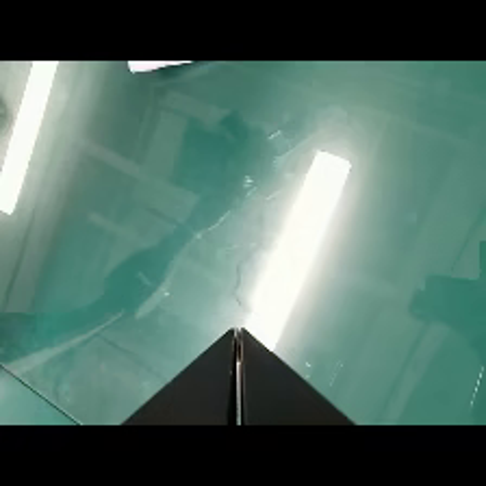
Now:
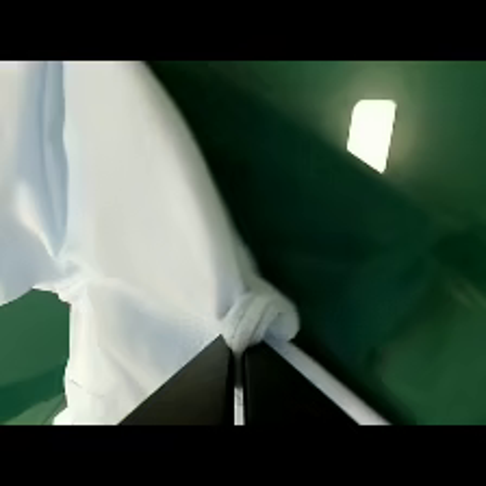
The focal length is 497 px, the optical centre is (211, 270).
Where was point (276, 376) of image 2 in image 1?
on the gripper
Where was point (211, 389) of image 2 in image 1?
on the gripper
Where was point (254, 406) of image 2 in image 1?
on the gripper
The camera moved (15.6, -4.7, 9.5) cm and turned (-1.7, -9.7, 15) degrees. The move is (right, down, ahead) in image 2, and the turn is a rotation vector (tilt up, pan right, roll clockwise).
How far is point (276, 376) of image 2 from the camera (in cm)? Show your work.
Match in image 1: it moves with the camera, so can't triangulate
Estimated depth ≈ 12.6 cm
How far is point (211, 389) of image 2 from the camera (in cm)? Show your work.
Match in image 1: it moves with the camera, so can't triangulate
Estimated depth ≈ 12.0 cm
